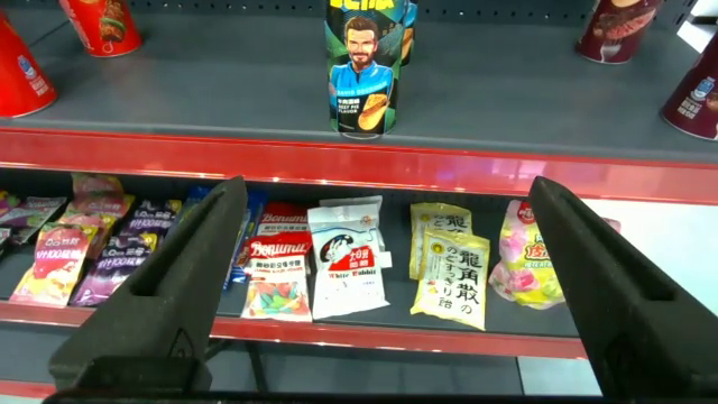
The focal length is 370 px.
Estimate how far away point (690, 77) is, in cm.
36.1
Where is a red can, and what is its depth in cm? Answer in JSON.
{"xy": [101, 18], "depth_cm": 43.4}
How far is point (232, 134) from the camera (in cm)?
35.7
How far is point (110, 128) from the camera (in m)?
0.366
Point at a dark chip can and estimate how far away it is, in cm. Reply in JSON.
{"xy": [365, 21], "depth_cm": 27.0}
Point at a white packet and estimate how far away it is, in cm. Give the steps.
Pixel: (342, 225)
Edge pixels: (344, 207), (351, 312)
Size in the image = √((351 − 344)² + (312 − 207)²) = 105 px
True size ≈ 21.1 cm
Depth = focal length × true size / size in the image = 370 × 21.1 / 105 = 74.4 cm
